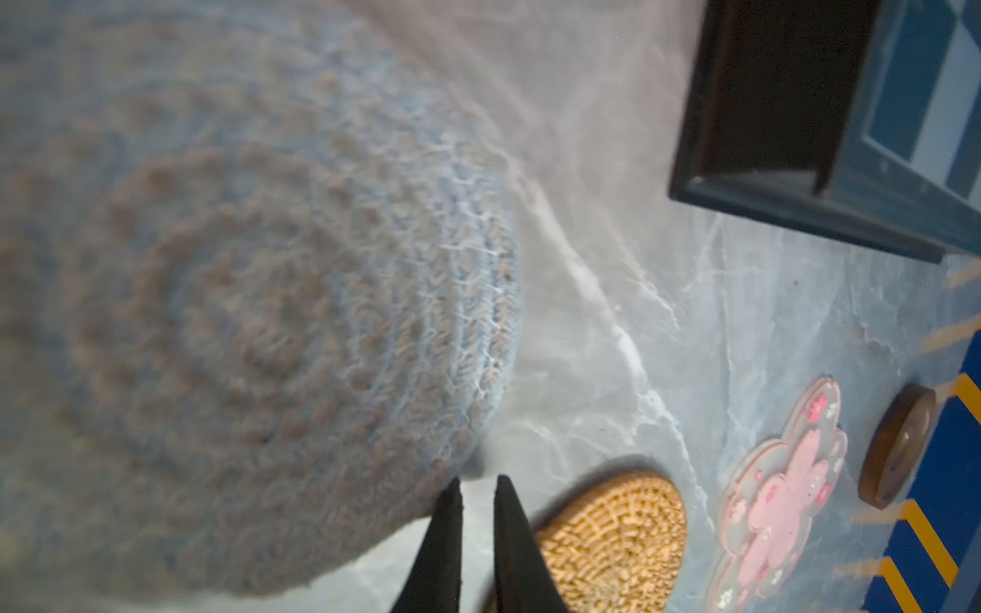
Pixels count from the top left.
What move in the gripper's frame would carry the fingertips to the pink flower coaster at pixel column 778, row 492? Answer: 7.2 inches right, 4.0 inches down, 2.8 inches forward
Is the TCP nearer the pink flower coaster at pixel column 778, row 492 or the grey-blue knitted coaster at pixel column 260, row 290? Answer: the grey-blue knitted coaster
